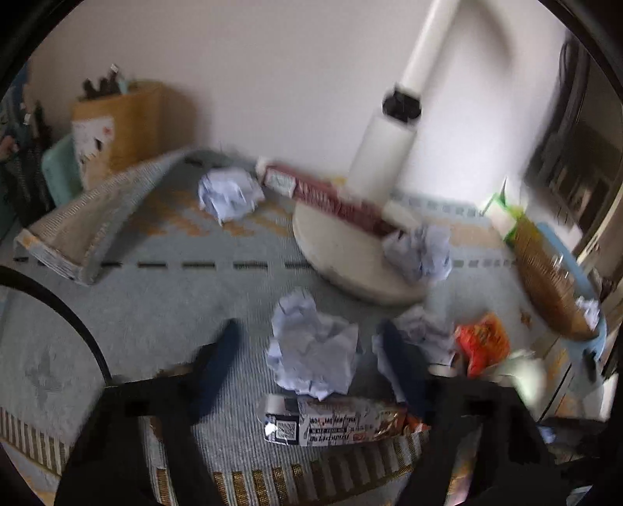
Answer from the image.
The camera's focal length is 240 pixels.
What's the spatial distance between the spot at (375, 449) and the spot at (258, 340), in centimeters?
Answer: Approximately 10.3 centimeters.
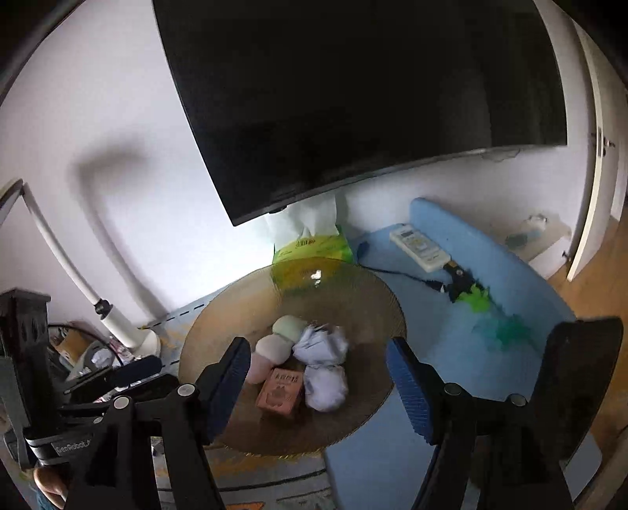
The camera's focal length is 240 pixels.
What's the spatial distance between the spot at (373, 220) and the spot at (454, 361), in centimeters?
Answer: Approximately 31.2 centimeters.
